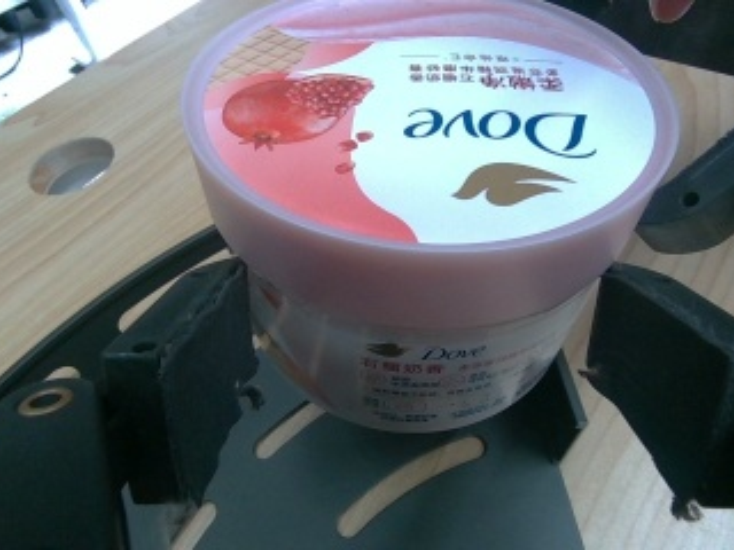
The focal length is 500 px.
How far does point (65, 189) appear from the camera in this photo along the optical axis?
291mm

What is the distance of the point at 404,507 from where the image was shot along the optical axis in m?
0.163

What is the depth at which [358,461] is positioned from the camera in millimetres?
174

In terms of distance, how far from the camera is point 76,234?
25.8 centimetres

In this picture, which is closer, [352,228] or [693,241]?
[352,228]

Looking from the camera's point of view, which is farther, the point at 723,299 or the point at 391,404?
the point at 723,299

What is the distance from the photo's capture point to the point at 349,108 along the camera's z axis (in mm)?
82

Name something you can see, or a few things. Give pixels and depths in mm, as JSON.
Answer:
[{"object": "dark slotted plate", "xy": [407, 482], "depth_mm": 168}, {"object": "tub", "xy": [430, 195], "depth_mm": 70}]

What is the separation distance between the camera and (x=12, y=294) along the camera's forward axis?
0.239 meters

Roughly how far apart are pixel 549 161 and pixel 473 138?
0.039ft

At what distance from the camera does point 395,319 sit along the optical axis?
7.3 cm

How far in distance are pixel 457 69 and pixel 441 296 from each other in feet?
0.144

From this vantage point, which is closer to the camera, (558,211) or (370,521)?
(558,211)

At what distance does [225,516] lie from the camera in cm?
16.8

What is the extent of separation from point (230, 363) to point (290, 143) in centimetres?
3.8

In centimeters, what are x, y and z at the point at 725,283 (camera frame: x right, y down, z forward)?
(14.8, 0.3, 20.1)

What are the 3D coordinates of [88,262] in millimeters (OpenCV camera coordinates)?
(-137, -6, 246)
